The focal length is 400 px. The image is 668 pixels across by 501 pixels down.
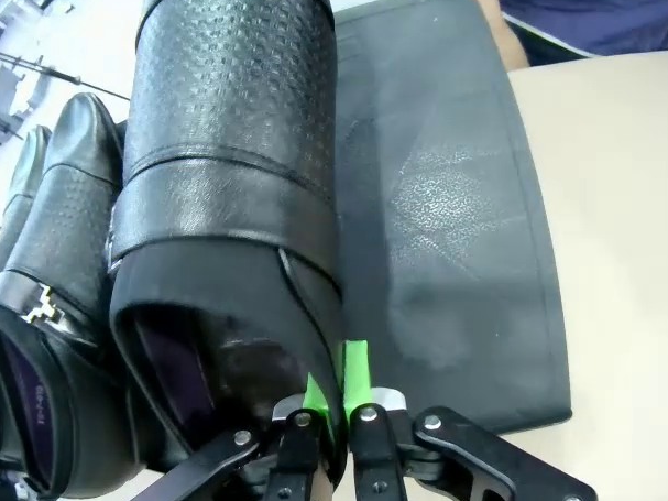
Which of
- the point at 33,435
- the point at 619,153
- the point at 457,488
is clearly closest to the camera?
the point at 457,488

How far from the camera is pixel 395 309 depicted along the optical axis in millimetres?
196

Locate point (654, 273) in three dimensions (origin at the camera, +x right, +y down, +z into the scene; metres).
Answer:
(0.228, 0.015, 0.218)

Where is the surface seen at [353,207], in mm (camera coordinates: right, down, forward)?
(10, -22, 203)

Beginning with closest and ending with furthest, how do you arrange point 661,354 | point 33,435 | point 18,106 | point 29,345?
point 29,345, point 33,435, point 661,354, point 18,106

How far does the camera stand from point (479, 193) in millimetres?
185

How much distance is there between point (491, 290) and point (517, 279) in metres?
0.014

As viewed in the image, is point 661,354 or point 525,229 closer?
point 525,229

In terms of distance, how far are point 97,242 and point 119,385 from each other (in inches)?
3.31

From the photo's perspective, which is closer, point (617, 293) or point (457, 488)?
point (457, 488)

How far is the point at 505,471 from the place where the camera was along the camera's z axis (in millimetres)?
76

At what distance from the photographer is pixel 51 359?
16.4cm

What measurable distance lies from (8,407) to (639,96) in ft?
1.706

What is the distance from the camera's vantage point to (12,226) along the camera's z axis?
0.225 metres

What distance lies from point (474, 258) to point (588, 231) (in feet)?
0.415

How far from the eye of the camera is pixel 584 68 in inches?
10.56

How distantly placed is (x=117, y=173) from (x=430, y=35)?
0.658 ft

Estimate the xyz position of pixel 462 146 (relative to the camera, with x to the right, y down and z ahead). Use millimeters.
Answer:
(64, -51, 186)

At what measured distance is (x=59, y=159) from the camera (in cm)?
21.1

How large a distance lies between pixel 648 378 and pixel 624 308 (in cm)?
5.4

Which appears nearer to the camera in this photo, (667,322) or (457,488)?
(457,488)

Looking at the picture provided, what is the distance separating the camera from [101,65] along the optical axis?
5.698 ft

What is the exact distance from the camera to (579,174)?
0.253 m
